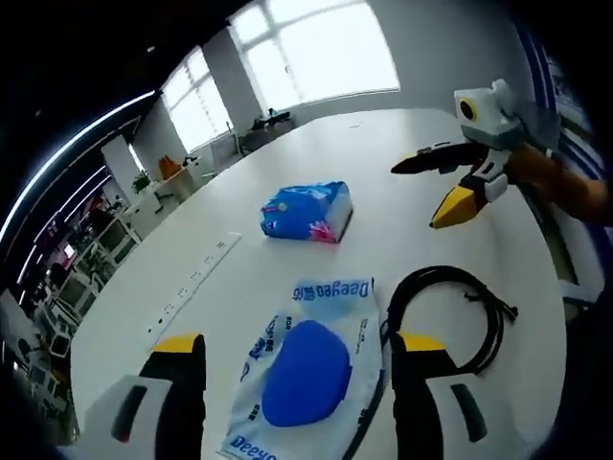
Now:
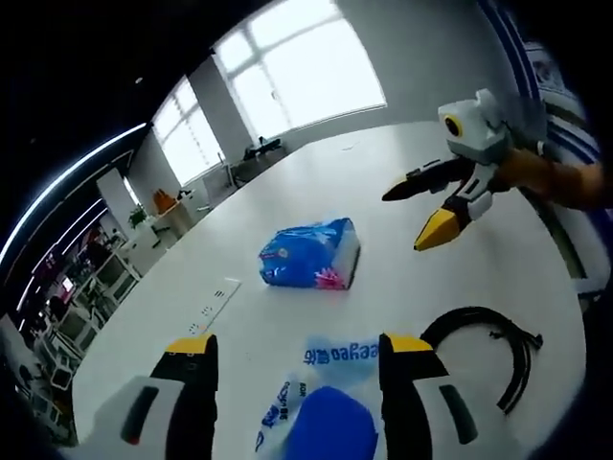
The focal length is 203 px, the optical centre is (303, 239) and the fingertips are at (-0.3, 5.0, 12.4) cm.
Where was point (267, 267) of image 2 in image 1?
[267, 219]
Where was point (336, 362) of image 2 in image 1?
[320, 299]
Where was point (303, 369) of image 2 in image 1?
[290, 305]
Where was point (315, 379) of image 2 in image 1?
[300, 313]
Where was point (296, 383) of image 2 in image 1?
[283, 317]
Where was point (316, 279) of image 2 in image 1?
[310, 231]
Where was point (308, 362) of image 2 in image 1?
[296, 299]
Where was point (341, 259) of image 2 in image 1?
[334, 215]
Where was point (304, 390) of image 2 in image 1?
[289, 323]
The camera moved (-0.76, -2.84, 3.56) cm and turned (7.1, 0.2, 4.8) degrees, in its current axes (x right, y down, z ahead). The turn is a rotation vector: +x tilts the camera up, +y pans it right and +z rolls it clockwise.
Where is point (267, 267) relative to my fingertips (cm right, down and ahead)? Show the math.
In image 1: (267, 219)
Lens distortion: small
With the camera's turn undone = (267, 219) rotated by (-7.1, -0.2, -4.8) degrees = (266, 247)
Disparity in y = 247 - 267 = -20 px
Pixels from centre = 247 - 239 = 8 px
Depth = (focal length * move down - pixels from centre * move ahead) / disparity = (203 * (-2.84) - 8 * 3.56) / (-20) = (-576.52 - 28.48) / (-20) = -605 / (-20) = 30.2 cm
Right of the camera = (x - centre x) * depth / focal length = (267 - 303) * 30.2 / 203 = -5.4 cm
Down from the camera = (y - centre y) * depth / focal length = (267 - 239) * 30.2 / 203 = 4.2 cm
From the fingertips = (right, down, depth) - fingertips = (-5.4, 4.2, 30.2) - (-0.3, 5.0, 12.4) = (-5.1, -0.8, 17.8) cm
Would closing now pinch that exact spot? no
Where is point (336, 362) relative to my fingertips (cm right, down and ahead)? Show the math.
In image 1: (320, 299)
Lens distortion: too large to triangulate
Depth ≈ 16.0 cm
Right of the camera ≈ 3.0 cm
Down from the camera ≈ 11.2 cm
From the fingertips = (right, down, depth) - fingertips = (3.0, 11.2, 16.0) - (-0.3, 5.0, 12.4) = (3.3, 6.2, 3.6) cm
Would closing now pinch that exact spot? no
